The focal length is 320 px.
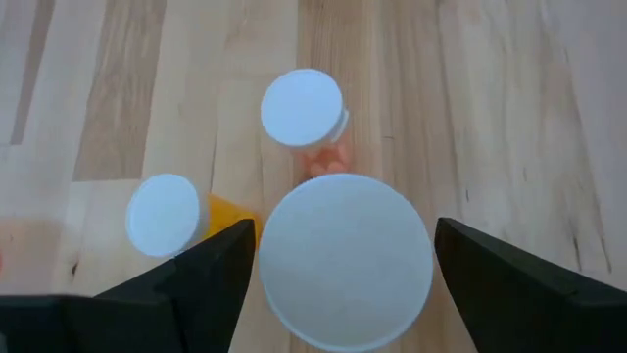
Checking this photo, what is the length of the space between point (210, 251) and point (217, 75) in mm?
132

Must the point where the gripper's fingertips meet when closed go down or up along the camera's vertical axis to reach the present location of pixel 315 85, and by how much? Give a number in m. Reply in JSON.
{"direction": "up", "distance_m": 0.047}

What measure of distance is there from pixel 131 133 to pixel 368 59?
14.1cm

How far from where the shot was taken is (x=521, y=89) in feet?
0.477

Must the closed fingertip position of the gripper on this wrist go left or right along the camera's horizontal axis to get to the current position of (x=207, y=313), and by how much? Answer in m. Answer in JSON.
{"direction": "left", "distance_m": 0.035}

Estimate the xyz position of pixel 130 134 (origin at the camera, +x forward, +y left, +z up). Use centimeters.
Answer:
(18.2, 10.8, 2.5)

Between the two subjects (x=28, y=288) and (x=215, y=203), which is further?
(x=28, y=288)

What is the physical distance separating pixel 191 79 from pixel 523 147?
0.176 m

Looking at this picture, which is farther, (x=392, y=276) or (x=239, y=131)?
(x=239, y=131)

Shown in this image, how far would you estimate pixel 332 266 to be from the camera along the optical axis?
0.078m

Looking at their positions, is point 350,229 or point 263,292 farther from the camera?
point 263,292

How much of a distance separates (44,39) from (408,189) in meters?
0.260

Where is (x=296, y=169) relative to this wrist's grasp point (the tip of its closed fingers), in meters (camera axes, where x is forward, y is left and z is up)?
(0.048, 0.021, 0.023)

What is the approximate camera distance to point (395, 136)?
152mm

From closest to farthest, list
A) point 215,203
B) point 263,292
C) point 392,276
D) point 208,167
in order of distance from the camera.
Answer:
point 392,276, point 215,203, point 263,292, point 208,167

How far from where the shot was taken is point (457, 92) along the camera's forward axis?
0.496 feet

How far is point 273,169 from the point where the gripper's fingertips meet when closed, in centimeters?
6.4

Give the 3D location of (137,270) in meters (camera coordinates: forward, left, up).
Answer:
(0.160, 0.092, -0.047)

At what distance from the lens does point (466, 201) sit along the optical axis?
0.138 m

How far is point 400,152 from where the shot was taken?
0.149 metres

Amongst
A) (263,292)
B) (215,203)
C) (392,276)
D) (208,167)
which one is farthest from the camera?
(208,167)

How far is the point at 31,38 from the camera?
217 millimetres

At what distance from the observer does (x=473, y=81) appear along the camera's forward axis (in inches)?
5.94

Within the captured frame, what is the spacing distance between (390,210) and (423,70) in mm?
105

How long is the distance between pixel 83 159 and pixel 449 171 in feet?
0.663

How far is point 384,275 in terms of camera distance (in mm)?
76

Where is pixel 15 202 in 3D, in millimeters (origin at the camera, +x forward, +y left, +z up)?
(186, 180, -15)
